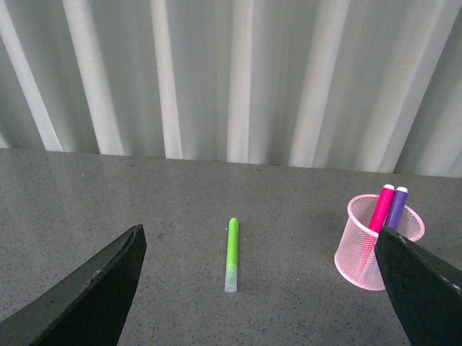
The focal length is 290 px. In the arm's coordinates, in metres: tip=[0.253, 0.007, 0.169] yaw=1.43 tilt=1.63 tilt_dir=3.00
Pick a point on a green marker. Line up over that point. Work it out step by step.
Green marker: at (233, 227)
Where the gripper would land: below the image
Offset right in the image ≈ 0.001 m
Offset up in the image ≈ 0.299 m
Image right, in the arm's axes = (cos(yaw), sin(yaw)) = (cos(1.43), sin(1.43)) = (0.140, 0.990)
Image up, in the arm's axes = (-sin(yaw), cos(yaw)) = (-0.990, 0.140)
Move = offset right × image right + offset up × image up = 0.001 × (0.140, 0.990) + 0.299 × (-0.990, 0.140) = (-0.296, 0.043) m
New position = tip + move = (0.253, 0.007) + (-0.296, 0.043) = (-0.043, 0.050) m
Distance to move = √((-0.296)² + 0.043²) = 0.299 m
Lined up before moving (within 0.02 m)? 0.299 ≥ 0.02, so no
